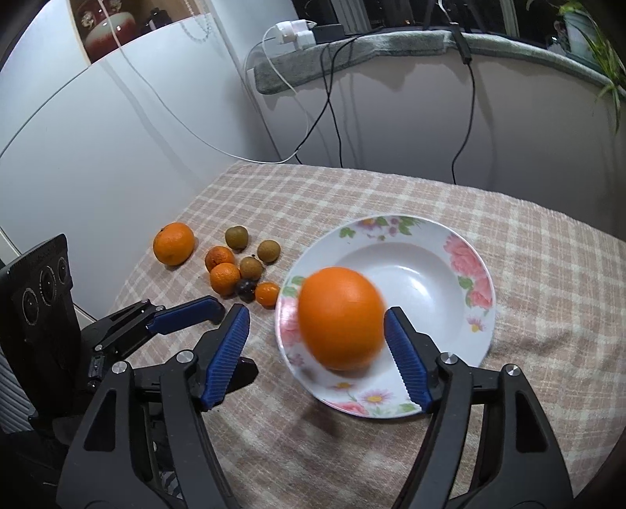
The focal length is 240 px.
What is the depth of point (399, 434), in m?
0.128
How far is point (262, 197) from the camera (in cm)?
38.1
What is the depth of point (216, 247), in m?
0.283
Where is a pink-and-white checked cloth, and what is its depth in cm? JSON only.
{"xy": [285, 449], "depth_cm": 14.2}
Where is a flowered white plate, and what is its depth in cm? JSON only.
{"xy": [425, 269], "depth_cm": 20.3}
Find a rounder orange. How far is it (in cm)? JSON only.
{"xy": [340, 306], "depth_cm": 14.5}
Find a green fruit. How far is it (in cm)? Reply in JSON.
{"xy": [268, 251], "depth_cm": 27.4}
